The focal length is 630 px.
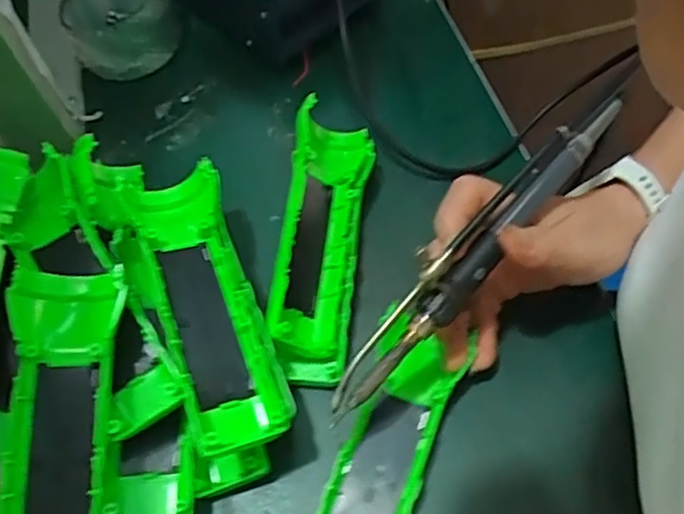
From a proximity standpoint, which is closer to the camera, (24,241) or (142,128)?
(24,241)

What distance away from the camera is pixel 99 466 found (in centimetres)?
29.0

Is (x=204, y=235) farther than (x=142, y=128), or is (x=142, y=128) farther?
(x=142, y=128)

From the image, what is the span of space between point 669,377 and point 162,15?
411 millimetres

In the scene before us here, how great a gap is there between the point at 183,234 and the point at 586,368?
0.802ft

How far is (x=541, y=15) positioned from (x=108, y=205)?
60.3 centimetres

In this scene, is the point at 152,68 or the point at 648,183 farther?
the point at 152,68

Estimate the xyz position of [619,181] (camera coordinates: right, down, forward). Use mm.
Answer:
(160, -43, 363)

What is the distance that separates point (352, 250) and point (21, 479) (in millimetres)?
210

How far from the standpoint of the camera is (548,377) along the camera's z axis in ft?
1.18

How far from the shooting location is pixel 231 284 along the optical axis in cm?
34.1

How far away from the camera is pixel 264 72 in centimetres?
47.2

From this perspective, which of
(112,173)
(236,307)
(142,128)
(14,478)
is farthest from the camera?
(142,128)

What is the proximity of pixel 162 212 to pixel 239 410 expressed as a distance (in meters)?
0.13

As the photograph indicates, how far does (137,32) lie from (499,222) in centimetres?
30.7

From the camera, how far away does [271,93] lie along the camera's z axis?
474mm

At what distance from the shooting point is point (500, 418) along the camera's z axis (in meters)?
0.35

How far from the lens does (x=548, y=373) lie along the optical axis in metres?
0.36

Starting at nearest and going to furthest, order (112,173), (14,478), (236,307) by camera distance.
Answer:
(14,478) → (236,307) → (112,173)

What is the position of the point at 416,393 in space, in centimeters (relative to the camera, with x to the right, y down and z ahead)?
(4.1, 7.5, 34.5)

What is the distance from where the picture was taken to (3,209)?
1.101 feet

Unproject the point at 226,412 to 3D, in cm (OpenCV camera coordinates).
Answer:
(-5.7, 7.6, 31.0)

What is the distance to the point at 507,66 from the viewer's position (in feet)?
2.45
